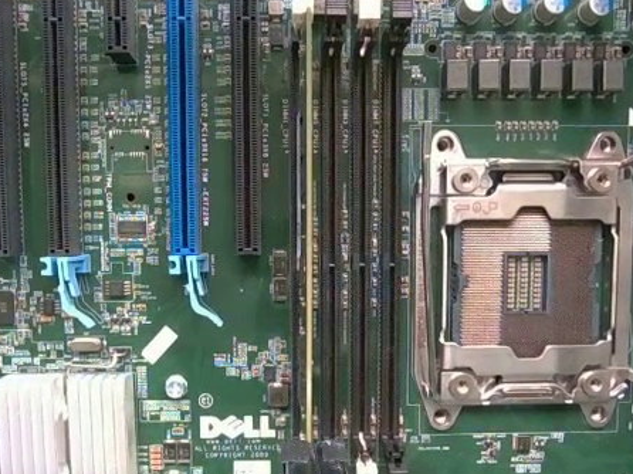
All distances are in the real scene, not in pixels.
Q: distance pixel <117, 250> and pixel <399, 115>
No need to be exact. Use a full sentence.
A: Between pixel <117, 250> and pixel <399, 115>, the distance is 11 cm.
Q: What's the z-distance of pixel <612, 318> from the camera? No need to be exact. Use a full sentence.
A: Pixel <612, 318> appears at a camera distance of 20 cm.
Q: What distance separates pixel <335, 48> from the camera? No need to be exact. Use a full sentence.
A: Pixel <335, 48> lies at roughly 19 cm from the camera.
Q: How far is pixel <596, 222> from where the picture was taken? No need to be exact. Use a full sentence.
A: Judging by eye, pixel <596, 222> is 20 cm from the camera.
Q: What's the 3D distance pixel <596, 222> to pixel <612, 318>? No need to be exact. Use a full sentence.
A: The 3D distance between pixel <596, 222> and pixel <612, 318> comes to 3 cm.
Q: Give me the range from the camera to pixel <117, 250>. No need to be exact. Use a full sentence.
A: Pixel <117, 250> is at a depth of 19 cm.
